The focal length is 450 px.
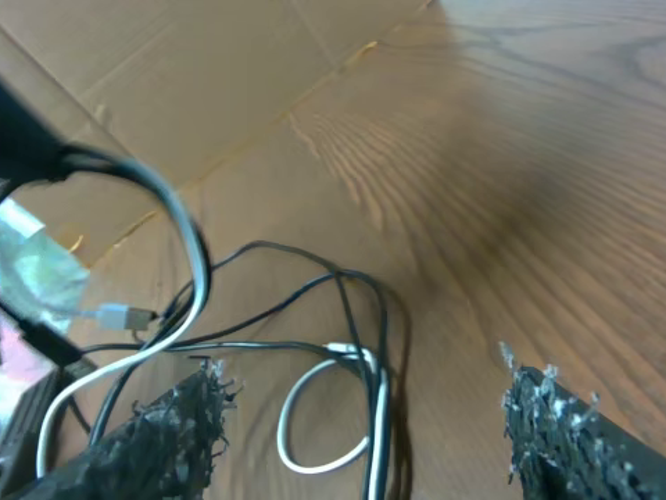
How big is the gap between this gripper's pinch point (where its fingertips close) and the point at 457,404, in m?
0.155

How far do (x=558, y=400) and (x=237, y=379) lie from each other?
1.008 ft

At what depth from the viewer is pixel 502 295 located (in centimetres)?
26.1

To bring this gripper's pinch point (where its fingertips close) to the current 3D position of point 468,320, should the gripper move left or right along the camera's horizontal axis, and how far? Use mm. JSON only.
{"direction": "right", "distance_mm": 76}

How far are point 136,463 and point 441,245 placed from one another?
277mm

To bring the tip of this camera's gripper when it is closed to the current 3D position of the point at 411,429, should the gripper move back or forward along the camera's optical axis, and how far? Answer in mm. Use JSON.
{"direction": "forward", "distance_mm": 141}

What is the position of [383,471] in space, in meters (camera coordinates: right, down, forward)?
(0.025, 0.109, 0.220)

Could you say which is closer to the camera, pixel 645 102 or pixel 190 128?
pixel 645 102

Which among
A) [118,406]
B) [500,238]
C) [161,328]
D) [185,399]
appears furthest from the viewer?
[161,328]

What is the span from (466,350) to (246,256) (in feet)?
0.997

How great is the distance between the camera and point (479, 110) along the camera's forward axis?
16.79 inches

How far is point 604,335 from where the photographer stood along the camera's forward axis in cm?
21.0

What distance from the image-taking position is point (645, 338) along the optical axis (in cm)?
19.8

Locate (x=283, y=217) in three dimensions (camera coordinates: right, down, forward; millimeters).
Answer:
(-55, -37, 511)

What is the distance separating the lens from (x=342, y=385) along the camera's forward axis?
28.6 centimetres

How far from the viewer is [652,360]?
0.190 m

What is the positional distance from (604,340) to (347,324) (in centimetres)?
16.6

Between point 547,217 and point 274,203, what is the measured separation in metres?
0.347

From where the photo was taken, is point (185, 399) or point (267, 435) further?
point (267, 435)

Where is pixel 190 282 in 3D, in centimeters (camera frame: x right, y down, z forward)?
(-16.6, 3.8, 53.5)

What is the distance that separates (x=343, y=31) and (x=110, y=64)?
1.276ft

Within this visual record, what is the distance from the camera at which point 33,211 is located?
809mm

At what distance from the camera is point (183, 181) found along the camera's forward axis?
0.843m

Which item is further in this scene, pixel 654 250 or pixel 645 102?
pixel 645 102

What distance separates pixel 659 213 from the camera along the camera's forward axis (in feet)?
0.777

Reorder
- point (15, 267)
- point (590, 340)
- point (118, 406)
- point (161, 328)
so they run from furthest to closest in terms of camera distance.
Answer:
point (15, 267), point (161, 328), point (118, 406), point (590, 340)

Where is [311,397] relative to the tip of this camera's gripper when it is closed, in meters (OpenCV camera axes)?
(-0.018, 0.062, 0.199)
